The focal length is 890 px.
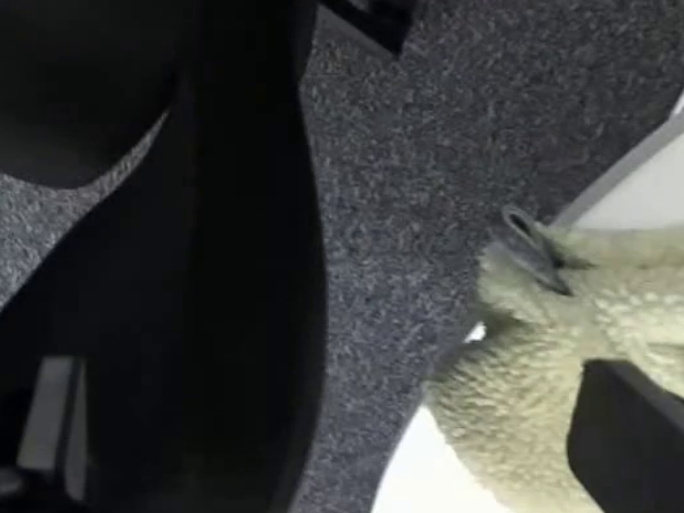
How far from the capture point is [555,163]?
4.128ft

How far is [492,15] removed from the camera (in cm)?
116.3

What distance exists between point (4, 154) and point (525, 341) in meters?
0.59

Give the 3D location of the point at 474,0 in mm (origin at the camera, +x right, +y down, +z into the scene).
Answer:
(153, -311, 1156)

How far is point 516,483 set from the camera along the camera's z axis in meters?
0.43

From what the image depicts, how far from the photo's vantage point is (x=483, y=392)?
423mm

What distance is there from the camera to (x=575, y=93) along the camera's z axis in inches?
47.32

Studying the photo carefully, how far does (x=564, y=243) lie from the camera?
0.43 meters

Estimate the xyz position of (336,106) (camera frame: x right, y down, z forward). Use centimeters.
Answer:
(-1.3, -20.6, 126.1)

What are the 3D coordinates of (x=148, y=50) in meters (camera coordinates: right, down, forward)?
(-0.166, -0.178, 0.755)

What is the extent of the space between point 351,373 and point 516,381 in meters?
1.12

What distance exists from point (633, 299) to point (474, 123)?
0.87 metres

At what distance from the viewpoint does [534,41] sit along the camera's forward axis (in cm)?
117.4

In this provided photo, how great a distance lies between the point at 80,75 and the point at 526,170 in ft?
2.25

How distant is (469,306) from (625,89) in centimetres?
38.2

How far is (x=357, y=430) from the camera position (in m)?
1.59

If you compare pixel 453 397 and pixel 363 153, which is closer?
pixel 453 397

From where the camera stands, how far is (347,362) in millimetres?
1515

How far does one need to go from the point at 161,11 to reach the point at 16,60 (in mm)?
138
